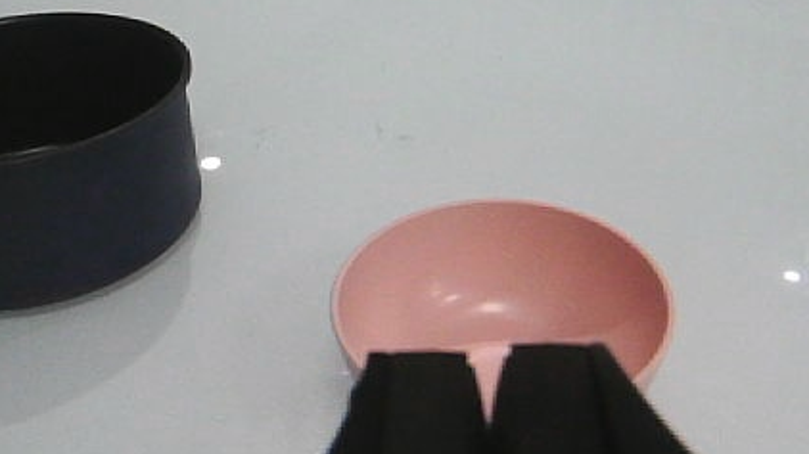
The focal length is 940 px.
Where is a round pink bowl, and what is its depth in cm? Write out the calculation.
Location: (478, 278)
Opposite edges: (334, 326), (664, 278)
Span in the image = √((664 - 334)² + (326 - 278)²) = 333 px
True span ≈ 13.6 cm
Distance = focal length × true span / span in the image = 940 × 13.6 / 333 = 38.4 cm
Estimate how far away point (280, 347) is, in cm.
42.9
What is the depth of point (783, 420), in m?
0.392
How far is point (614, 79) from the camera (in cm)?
66.3
